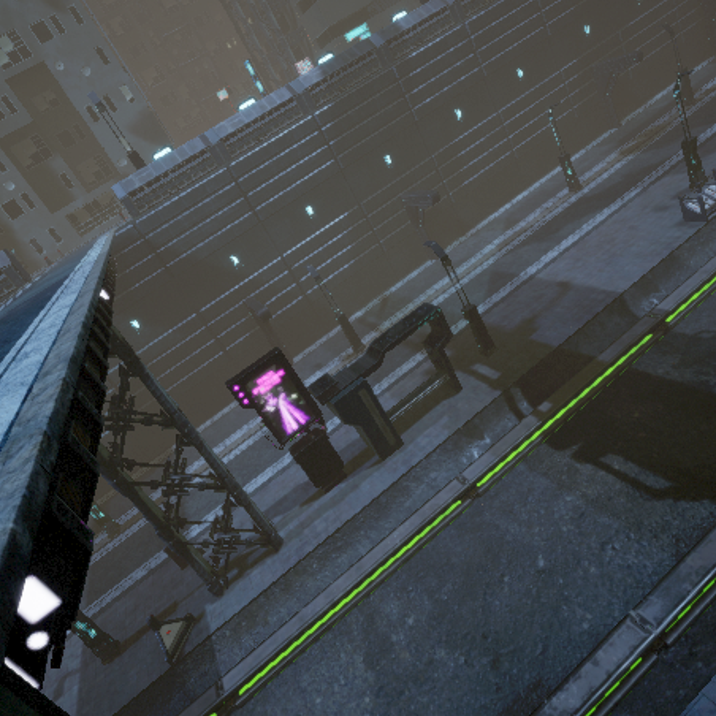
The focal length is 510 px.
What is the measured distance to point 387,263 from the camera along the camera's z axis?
33.3m

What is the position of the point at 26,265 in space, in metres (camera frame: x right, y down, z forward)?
(-25.60, -7.24, 37.01)

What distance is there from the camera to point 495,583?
15.7 m

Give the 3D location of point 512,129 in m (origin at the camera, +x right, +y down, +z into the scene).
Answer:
(10.62, -15.98, 34.34)

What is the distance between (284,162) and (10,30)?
2306 centimetres

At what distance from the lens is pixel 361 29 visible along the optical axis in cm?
3911

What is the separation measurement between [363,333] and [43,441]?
2793cm

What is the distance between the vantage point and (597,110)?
37.3 m

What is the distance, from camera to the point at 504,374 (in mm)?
21161

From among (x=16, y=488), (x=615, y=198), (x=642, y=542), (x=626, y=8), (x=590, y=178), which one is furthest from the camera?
(x=626, y=8)

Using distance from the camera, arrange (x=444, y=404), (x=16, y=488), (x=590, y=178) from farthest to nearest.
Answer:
(x=590, y=178), (x=444, y=404), (x=16, y=488)

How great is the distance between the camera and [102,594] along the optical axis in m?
22.2

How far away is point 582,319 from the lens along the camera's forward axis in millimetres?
21639

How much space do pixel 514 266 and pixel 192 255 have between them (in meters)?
17.9

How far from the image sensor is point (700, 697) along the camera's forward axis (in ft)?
35.6

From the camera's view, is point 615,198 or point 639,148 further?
point 639,148

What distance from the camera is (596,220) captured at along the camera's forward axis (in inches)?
1092

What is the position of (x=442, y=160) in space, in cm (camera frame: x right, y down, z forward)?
(554, -1317, 3274)

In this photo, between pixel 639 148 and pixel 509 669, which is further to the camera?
pixel 639 148

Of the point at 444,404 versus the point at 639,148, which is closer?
the point at 444,404

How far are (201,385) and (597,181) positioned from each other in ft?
90.3

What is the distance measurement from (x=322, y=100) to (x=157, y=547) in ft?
83.2

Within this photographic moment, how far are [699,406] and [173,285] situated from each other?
2459cm
